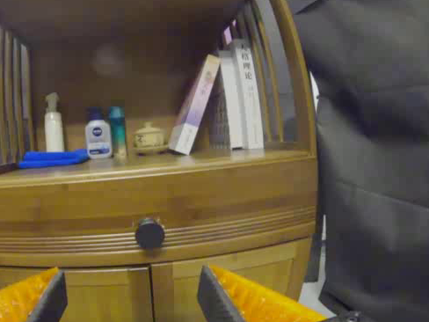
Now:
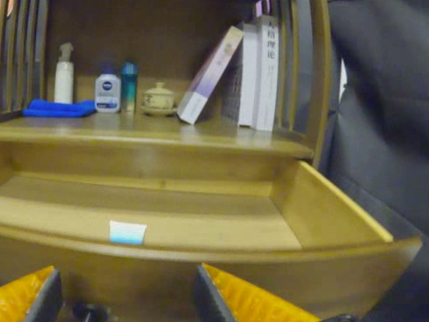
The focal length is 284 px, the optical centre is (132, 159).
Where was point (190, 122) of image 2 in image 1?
[185, 153]
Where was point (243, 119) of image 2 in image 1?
[234, 142]
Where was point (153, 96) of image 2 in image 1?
[144, 135]
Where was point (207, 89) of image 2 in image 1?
[196, 118]
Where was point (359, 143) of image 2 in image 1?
[344, 148]
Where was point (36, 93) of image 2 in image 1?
[28, 146]
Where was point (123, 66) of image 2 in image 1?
[110, 110]
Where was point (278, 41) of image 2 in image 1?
[252, 62]
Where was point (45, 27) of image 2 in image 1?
[28, 79]
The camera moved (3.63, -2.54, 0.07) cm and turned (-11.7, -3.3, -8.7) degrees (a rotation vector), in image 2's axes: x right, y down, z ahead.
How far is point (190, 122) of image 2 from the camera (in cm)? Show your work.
Same point in image 1: (185, 153)
Lens distortion: too large to triangulate
Depth by eye ≈ 55.3 cm
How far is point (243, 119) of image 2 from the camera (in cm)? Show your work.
Same point in image 1: (234, 142)
Lens distortion: too large to triangulate
Depth by eye ≈ 54.8 cm
